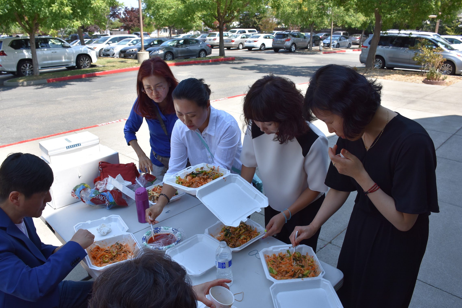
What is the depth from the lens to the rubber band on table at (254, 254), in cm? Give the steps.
Opposite edges: (248, 253), (260, 258)
Real span across the view ≈ 8.8 cm
Span in pixels = √((260 - 248)² + (258 - 253)²) = 13 px
Focal length ≈ 320 px
Distance from the camera = focal length × real span / span in pixels = 320 × 8.8 / 13 = 216.6 cm
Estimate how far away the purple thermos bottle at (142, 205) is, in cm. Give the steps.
Opposite edges: (140, 187), (144, 223)
Real span across the view ≈ 29.3 cm
Span in pixels = √((144 - 140)² + (223 - 187)²) = 36 px
Distance from the camera = focal length × real span / span in pixels = 320 × 29.3 / 36 = 260.4 cm
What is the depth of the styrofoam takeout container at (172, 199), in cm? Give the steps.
Opposite edges: (149, 199), (185, 193)
Real span across the view ≈ 34.4 cm
Span in pixels = √((185 - 149)² + (199 - 193)²) = 36 px
Distance from the camera = focal length × real span / span in pixels = 320 × 34.4 / 36 = 305.8 cm
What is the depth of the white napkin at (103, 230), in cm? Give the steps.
Opposite edges: (96, 229), (111, 229)
Real span across the view ≈ 11.4 cm
Span in pixels = 111 - 96 = 15 px
Distance from the camera = focal length × real span / span in pixels = 320 × 11.4 / 15 = 243.2 cm
